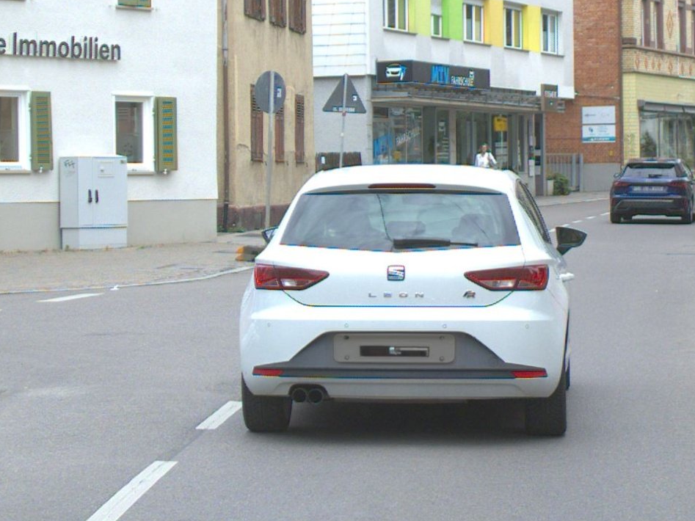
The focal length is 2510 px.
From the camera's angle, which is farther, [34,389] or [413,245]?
[34,389]

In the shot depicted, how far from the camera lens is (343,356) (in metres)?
12.5

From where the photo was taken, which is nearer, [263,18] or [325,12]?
[263,18]

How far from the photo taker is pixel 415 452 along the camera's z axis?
1284 cm

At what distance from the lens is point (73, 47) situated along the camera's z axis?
37702 mm

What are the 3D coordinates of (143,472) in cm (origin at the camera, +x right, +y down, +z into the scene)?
(-97, 100, 1192)

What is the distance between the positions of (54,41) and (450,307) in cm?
2571

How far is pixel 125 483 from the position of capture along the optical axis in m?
11.4

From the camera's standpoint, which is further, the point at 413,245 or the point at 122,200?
the point at 122,200

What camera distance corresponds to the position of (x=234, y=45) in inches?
1615

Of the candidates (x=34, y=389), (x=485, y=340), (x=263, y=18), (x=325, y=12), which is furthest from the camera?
(x=325, y=12)

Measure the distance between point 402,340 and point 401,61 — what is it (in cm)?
5237

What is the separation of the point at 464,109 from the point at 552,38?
7.42 meters

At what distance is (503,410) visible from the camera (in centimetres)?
1255

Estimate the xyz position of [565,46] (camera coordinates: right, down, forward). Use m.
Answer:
(6.84, -6.69, 79.04)

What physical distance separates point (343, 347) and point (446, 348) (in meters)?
0.53

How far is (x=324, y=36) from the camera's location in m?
53.2

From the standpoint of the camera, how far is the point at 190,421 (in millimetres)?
14251

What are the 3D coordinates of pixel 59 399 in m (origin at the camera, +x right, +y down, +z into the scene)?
(-1.78, 0.85, 15.56)

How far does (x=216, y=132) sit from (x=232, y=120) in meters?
0.41

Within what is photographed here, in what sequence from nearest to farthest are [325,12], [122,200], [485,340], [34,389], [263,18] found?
[485,340], [34,389], [122,200], [263,18], [325,12]

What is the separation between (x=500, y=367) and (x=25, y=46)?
25.4 metres

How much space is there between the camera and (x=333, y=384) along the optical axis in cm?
1249
